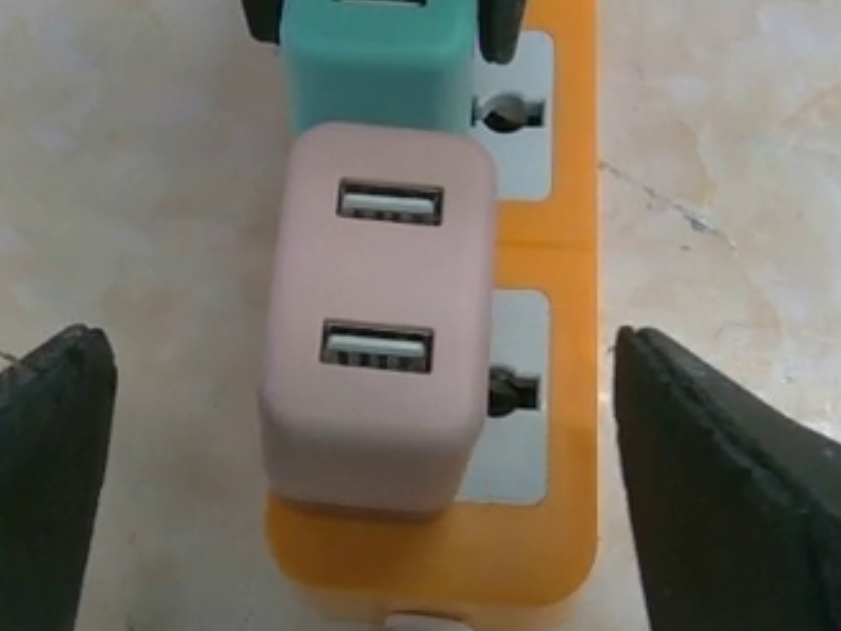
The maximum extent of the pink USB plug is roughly 4.7 centimetres.
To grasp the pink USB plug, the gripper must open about 2.5 centimetres.
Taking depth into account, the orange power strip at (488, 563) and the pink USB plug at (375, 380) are 4.9 centimetres apart.
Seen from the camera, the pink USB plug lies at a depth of 12.2 centimetres.
